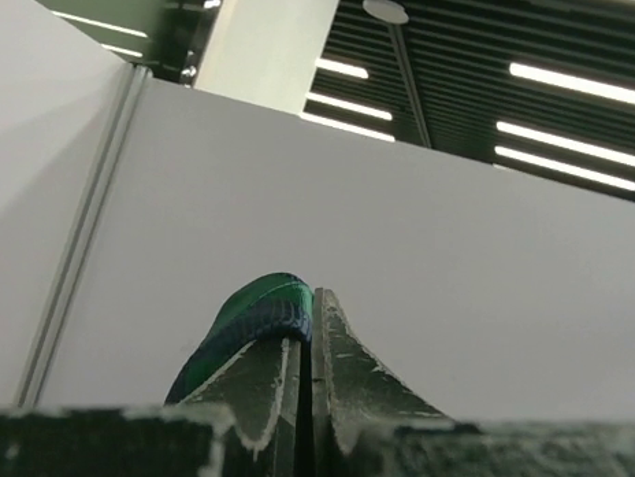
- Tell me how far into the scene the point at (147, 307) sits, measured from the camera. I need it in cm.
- It's 89.6 centimetres away.
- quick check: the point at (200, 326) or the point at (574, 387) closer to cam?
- The point at (574, 387) is closer to the camera.
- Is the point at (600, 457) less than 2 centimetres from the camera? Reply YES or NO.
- NO.
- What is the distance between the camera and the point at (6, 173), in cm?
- I'd estimate 75.3 centimetres.
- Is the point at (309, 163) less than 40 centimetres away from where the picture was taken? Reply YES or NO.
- NO.
